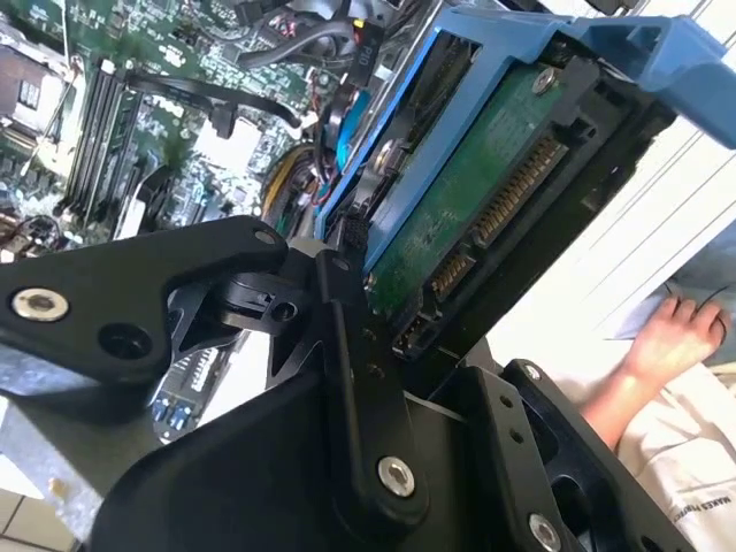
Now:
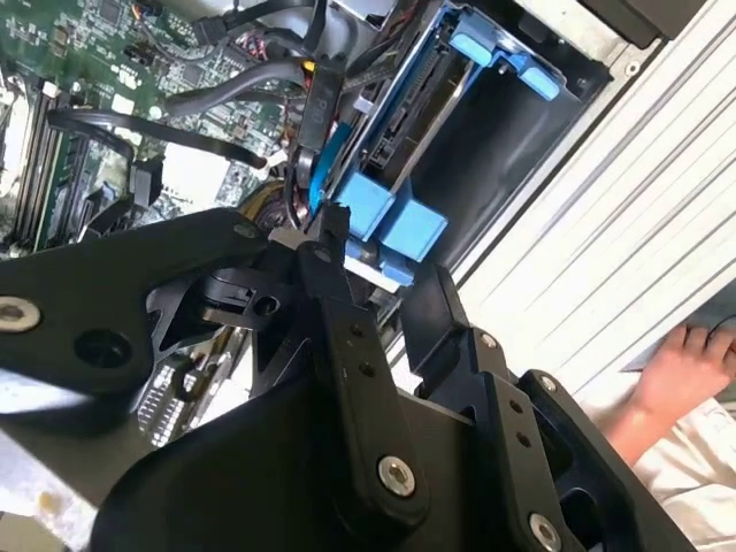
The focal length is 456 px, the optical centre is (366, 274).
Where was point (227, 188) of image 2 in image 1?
[257, 155]
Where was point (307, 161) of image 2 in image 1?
[337, 120]
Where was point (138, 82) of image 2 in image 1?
[182, 60]
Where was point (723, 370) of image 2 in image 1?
[709, 339]
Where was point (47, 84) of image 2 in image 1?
[106, 62]
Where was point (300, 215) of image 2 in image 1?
[327, 171]
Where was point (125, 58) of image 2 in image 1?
[173, 39]
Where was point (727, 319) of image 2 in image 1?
[718, 292]
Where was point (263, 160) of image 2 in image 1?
[299, 120]
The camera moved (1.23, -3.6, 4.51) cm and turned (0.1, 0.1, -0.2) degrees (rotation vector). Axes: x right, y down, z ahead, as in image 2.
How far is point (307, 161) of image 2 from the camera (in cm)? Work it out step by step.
In image 1: (337, 120)
Lens distortion: small
With the camera's turn undone = (337, 120) rotated by (-0.1, -0.1, 0.2) degrees = (337, 121)
Disparity in y = 121 - 161 = -40 px
Pixels from centre = 121 - 274 = -153 px
Depth = (focal length · move down - pixels from centre · move ahead) / disparity = (456 · (-3.6) - (-153) · 4.51) / (-40) = (-1641.6 - (-690.03)) / (-40) = -951.57 / (-40) = 23.8 cm
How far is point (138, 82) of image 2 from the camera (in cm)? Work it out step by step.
In image 1: (182, 60)
Lens distortion: small
With the camera's turn undone = (182, 60) rotated by (-0.1, -0.1, 0.2) degrees = (182, 60)
Disparity in x = 182 - 138 = 44 px
Pixels from centre = 182 - 366 = -184 px
Depth = (focal length · move right - pixels from centre · move ahead) / disparity = (456 · 1.23 - (-184) · 4.51) / 44 = (560.88 - (-829.84)) / 44 = 1390.72 / 44 = 31.6 cm
